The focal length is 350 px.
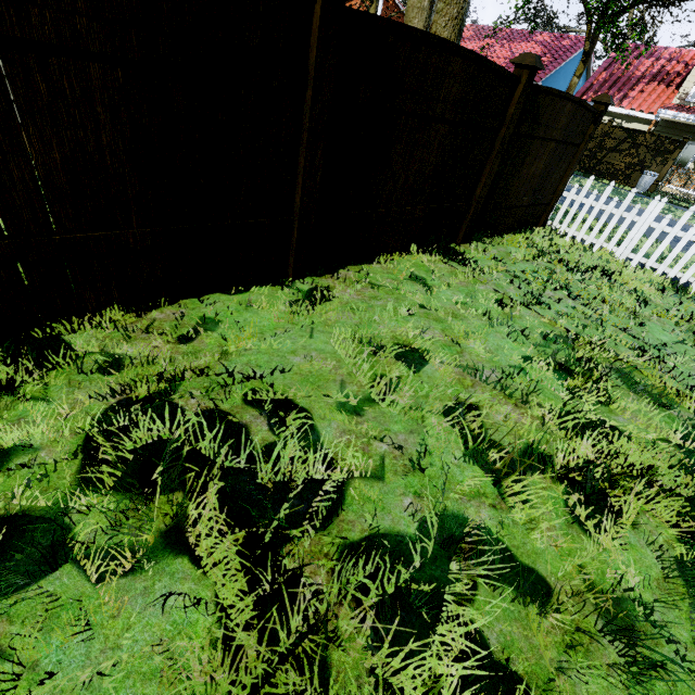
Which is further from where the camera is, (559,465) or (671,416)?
(671,416)

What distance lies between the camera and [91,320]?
91.7 inches

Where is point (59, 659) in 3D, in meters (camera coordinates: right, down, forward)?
(-0.94, 1.02, 1.14)

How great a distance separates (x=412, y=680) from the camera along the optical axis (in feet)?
4.00

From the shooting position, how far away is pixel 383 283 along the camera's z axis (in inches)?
147

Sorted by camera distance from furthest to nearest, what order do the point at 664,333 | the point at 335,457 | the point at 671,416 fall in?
the point at 664,333 → the point at 671,416 → the point at 335,457

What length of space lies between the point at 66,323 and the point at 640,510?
370cm

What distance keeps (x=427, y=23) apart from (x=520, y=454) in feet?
44.5

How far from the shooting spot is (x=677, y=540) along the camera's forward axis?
6.41 ft

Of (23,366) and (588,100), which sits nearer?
(23,366)

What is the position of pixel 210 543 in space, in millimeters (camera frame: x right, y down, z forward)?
(-528, 754, 1337)

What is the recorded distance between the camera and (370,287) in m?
3.59

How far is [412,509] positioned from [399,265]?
3036mm

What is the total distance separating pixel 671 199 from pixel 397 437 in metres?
22.8

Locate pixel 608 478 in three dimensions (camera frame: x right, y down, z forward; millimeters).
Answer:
(1600, 802, 2129)

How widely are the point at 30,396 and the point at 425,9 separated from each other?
45.6ft

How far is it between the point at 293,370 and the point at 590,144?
2390 centimetres

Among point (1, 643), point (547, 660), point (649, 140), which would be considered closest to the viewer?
point (1, 643)

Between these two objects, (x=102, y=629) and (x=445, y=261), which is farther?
(x=445, y=261)

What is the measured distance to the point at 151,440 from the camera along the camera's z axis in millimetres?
1798

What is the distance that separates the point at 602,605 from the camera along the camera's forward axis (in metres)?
1.57

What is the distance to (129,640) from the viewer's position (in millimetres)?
1206

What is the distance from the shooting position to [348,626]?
4.45 ft
